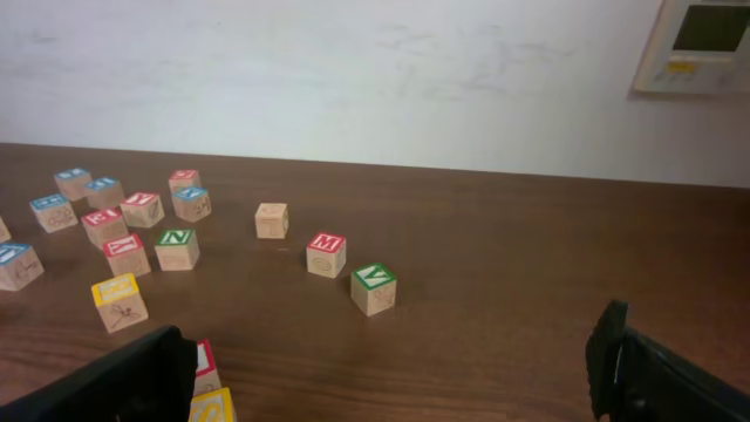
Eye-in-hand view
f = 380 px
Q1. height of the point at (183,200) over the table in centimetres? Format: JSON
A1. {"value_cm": 2.7}

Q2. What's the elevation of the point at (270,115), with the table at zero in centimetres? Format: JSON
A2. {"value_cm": 7.3}

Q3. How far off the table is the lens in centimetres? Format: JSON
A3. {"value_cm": 25.0}

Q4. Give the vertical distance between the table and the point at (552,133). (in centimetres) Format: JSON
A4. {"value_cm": 7.1}

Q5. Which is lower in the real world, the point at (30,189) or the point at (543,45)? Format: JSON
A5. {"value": "point at (30,189)"}

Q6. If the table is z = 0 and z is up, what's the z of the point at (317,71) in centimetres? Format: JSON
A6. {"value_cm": 14.3}

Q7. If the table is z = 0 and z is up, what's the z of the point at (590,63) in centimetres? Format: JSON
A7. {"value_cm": 17.5}

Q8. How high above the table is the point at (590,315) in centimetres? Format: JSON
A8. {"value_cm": 0.0}

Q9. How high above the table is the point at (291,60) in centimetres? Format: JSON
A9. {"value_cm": 15.8}

